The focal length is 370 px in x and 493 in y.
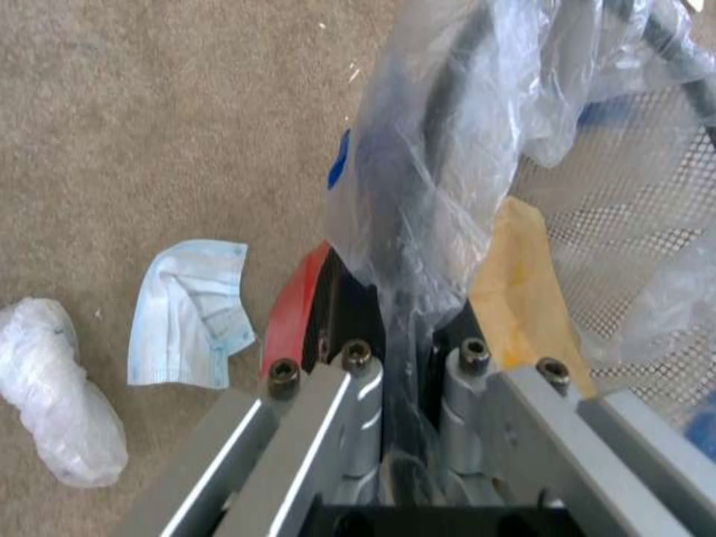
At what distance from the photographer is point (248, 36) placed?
41.9 cm

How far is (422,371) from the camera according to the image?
4.02 inches

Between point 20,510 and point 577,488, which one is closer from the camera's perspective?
point 577,488

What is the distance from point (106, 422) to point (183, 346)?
0.074 m

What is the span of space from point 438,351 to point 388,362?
0.045 ft

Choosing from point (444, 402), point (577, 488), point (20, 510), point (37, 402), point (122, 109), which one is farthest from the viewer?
point (122, 109)

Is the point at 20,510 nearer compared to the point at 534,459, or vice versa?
the point at 534,459

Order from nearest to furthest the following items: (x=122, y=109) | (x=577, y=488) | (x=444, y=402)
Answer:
(x=577, y=488) < (x=444, y=402) < (x=122, y=109)

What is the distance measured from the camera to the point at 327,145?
0.440 meters

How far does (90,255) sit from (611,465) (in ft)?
1.358

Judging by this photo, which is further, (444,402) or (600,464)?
(444,402)

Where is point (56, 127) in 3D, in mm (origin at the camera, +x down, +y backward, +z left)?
(-102, -348, 290)

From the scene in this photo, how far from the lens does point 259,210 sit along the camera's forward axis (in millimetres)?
404

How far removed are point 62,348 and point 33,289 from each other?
67 mm

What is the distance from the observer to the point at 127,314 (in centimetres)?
35.1

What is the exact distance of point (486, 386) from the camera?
89 mm

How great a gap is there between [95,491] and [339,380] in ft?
1.196

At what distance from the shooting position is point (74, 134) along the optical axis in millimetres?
352

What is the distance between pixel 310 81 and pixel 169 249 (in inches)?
8.70

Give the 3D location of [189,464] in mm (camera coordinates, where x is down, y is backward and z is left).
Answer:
(27, -67, 31)

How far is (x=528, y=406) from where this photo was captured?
0.245ft

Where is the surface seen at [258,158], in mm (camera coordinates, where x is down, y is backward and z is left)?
(-93, -409, 111)

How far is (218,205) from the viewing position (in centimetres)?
39.0
